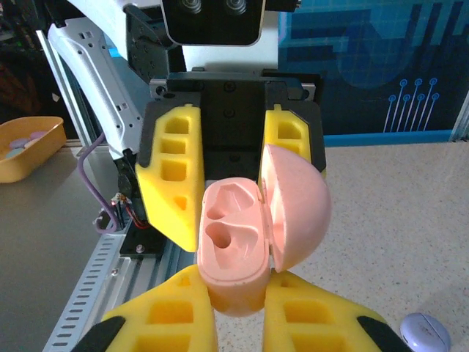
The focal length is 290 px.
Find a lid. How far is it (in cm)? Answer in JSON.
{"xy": [297, 197], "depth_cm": 7.7}
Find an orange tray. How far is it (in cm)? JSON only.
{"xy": [15, 168], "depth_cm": 64.6}
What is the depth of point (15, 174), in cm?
65.3
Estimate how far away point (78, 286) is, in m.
0.424
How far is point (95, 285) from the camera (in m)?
0.423
